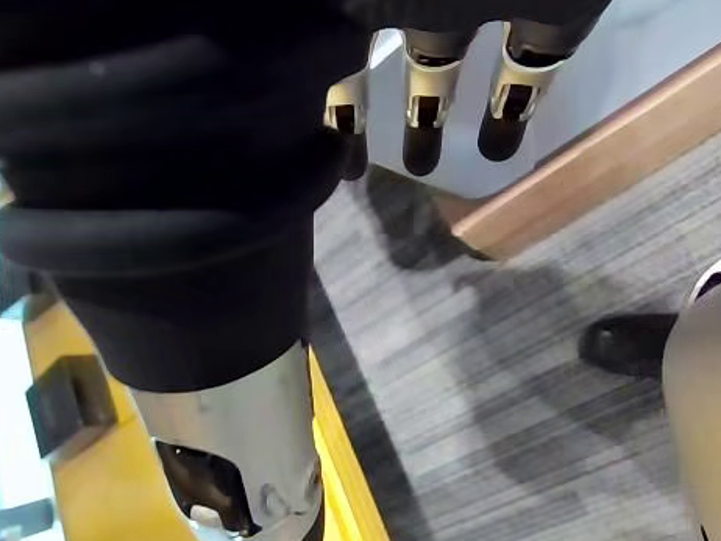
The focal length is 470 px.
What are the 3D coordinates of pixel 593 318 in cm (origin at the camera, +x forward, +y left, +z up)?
(57.8, -28.2, -5.9)

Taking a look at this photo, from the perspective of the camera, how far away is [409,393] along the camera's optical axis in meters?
0.681

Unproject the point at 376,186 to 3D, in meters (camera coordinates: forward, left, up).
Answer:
(0.744, -0.026, 0.133)

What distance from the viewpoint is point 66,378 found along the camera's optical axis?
2.172ft

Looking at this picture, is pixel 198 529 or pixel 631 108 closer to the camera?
pixel 198 529

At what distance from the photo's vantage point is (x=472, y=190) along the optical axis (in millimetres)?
444

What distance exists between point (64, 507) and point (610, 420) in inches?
29.55

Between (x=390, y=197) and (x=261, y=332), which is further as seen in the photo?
(x=390, y=197)

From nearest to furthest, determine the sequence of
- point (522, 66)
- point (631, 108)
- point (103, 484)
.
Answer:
point (522, 66) → point (631, 108) → point (103, 484)

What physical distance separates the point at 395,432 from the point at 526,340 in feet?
0.754

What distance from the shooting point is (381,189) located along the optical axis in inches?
29.15

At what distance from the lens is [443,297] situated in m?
0.671

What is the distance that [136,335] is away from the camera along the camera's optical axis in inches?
2.35

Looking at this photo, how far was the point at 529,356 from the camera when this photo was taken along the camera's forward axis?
1.995 feet

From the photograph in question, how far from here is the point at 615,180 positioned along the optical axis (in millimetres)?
541

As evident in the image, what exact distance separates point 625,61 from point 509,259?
0.314 m

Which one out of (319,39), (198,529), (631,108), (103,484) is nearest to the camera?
(319,39)

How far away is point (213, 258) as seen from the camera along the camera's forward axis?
5.4 cm

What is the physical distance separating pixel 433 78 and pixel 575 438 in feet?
1.836

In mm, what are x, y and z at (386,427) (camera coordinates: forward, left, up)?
(692, -38, -231)

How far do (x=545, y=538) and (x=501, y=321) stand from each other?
0.874 ft

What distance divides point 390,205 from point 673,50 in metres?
0.416

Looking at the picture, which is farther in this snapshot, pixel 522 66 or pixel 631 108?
pixel 631 108
